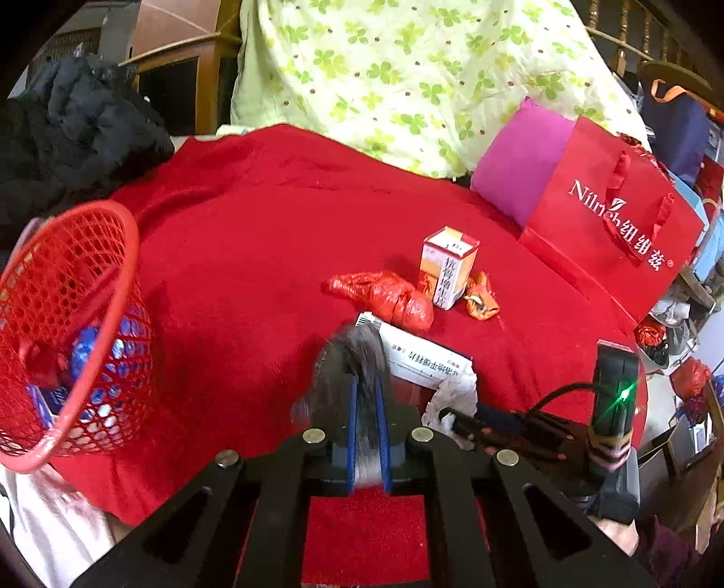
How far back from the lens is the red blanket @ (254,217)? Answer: 41.5 centimeters
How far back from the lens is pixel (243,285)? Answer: 30.7 centimeters
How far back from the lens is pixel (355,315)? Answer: 30.5 centimeters
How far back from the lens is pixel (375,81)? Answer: 73.2 centimeters
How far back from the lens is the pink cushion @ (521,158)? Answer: 53.8 centimeters
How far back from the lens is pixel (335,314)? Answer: 30.2 centimeters
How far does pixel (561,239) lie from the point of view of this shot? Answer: 44.4 centimeters
